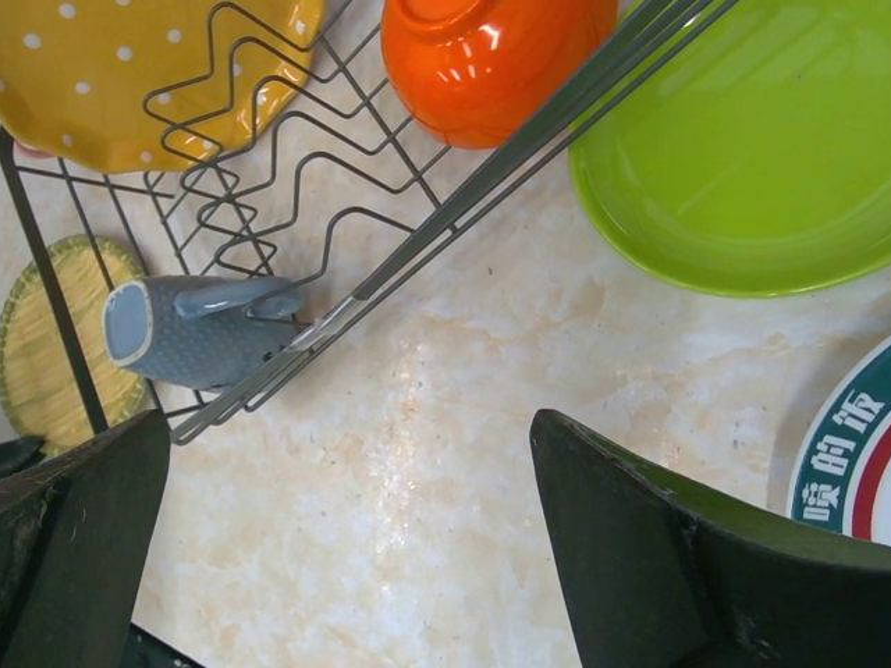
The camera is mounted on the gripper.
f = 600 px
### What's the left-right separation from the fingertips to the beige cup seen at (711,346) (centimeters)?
no beige cup in this image

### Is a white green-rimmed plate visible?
yes

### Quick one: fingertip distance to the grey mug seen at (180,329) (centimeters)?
approximately 17.4 centimeters

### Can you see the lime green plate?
yes

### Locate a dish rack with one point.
(471,196)

